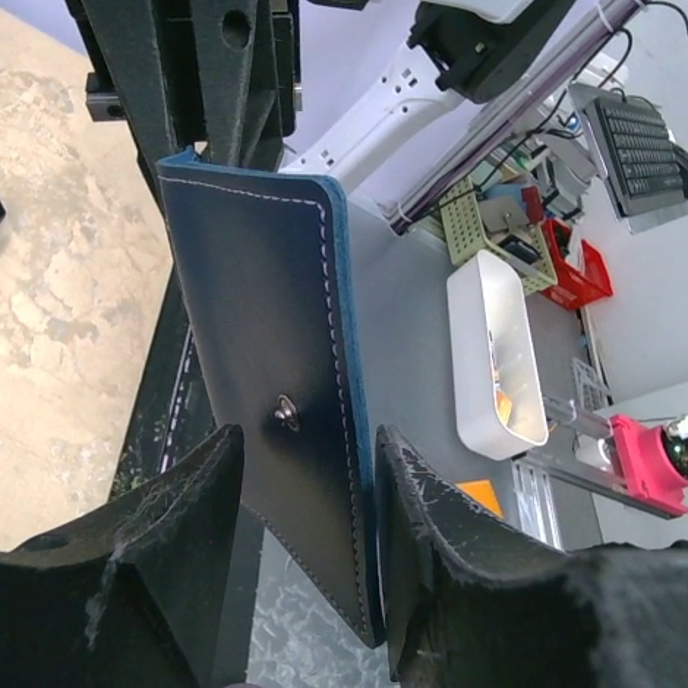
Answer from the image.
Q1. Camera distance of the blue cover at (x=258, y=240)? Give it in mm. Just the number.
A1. 126

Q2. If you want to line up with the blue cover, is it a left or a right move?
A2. left

